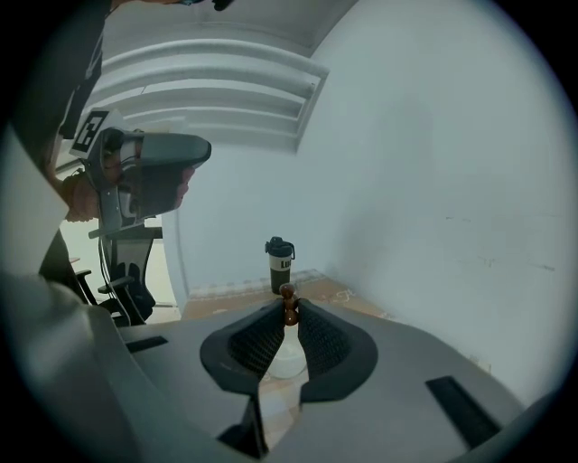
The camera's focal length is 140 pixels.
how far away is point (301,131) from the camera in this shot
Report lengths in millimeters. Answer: The depth is 973 millimeters.
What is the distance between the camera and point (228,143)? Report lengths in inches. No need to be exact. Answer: Point (228,143) sits about 36 inches away.
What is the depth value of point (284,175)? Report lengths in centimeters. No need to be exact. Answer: Point (284,175) sits about 108 centimeters away.
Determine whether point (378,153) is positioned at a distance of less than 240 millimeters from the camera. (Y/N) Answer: N
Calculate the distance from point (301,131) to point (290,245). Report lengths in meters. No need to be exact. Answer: approx 0.99 meters
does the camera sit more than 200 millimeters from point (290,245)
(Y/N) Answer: Y
